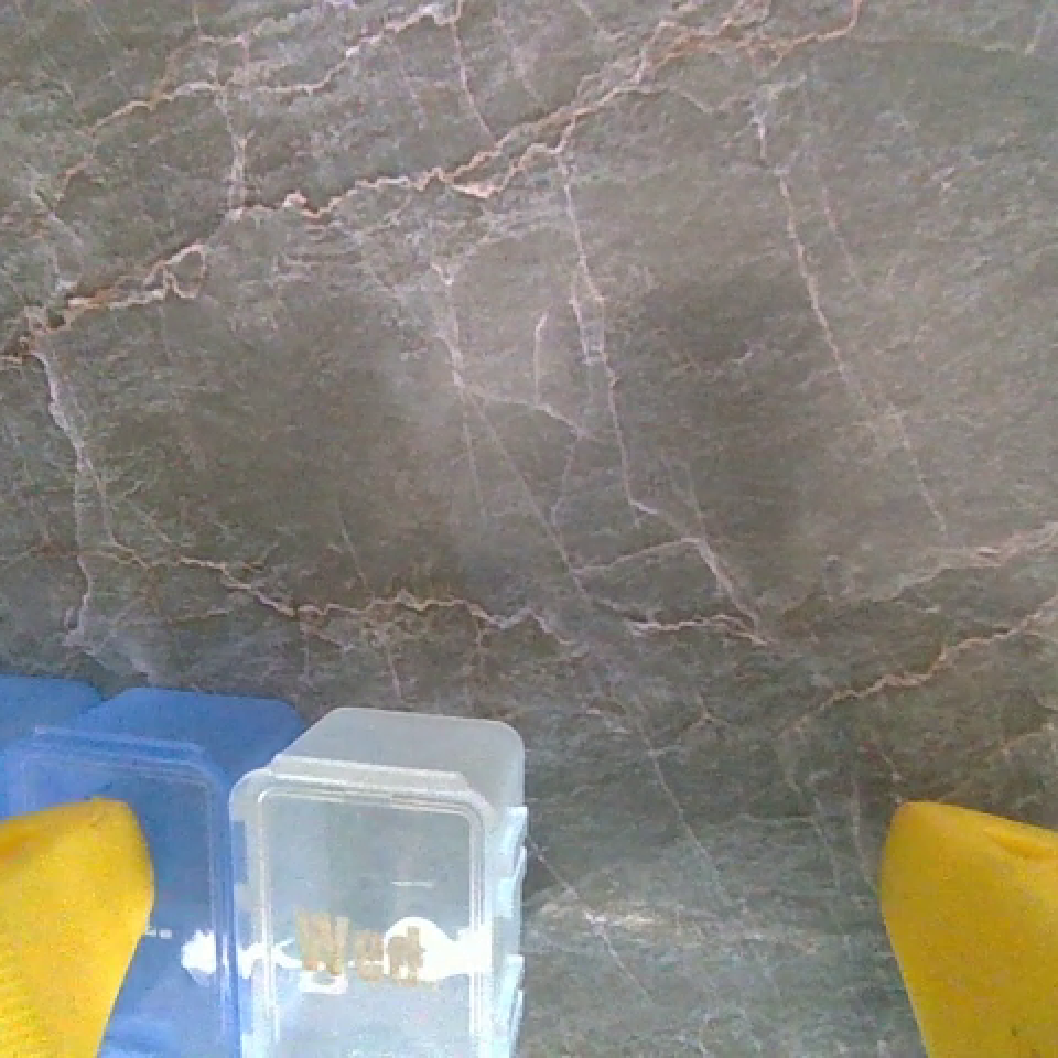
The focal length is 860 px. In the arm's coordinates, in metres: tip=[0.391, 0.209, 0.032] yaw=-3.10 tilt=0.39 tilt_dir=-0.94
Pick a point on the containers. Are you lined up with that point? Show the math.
Containers: pixel (126, 796)
Going straight down, the gripper lands at: (510, 845)
Gap right in the picture: about -0.043 m
Gap up in the picture: about 0.004 m
Picture right, in the arm's axes = (cos(yaw), sin(yaw)) = (cos(-3.10), sin(-3.10)) = (-0.999, -0.042)
Picture up, in the arm's axes = (-sin(yaw), cos(yaw)) = (0.042, -0.999)
Move = gap right * picture right + gap up * picture up = -0.043 * (-0.999, -0.042) + 0.004 * (0.042, -0.999) = (0.043, -0.002) m
New position = tip + move = (0.391, 0.209) + (0.043, -0.002) = (0.434, 0.207) m
Distance to move = sqrt(0.043^2 + (-0.002)^2) = 0.043 m
Lined up (within 0.02 m)? 0.043 >= 0.02, so no
